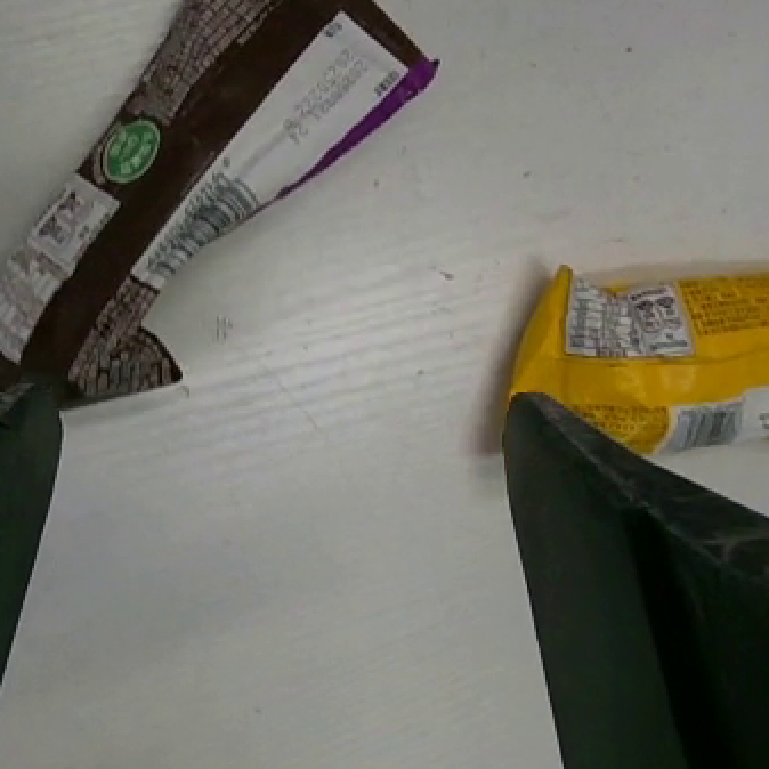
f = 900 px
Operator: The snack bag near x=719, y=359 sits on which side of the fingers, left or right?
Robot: Looks like right.
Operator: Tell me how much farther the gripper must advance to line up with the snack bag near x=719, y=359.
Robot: The snack bag near x=719, y=359 is 0.072m ahead.
